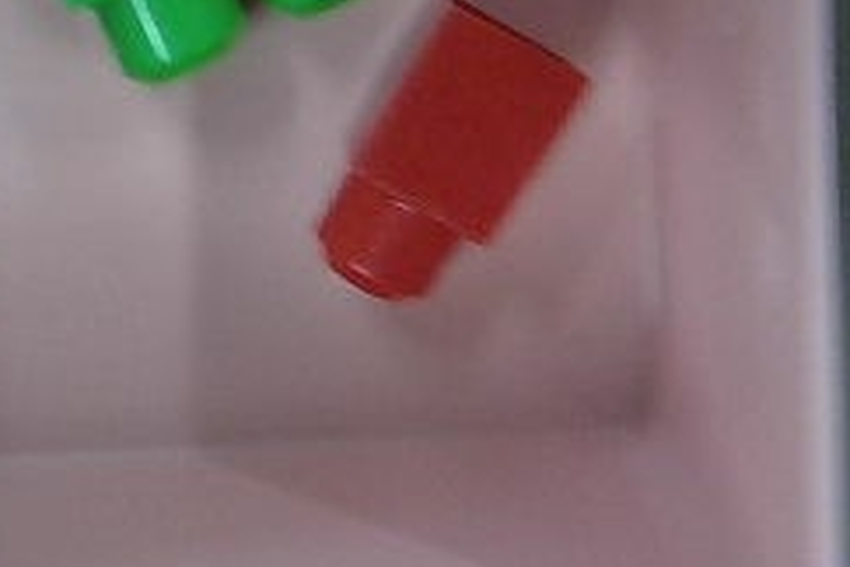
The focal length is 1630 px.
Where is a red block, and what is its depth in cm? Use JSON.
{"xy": [484, 99], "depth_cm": 30.7}
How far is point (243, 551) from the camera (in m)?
0.297
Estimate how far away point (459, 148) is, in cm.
30.8
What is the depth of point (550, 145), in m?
0.307
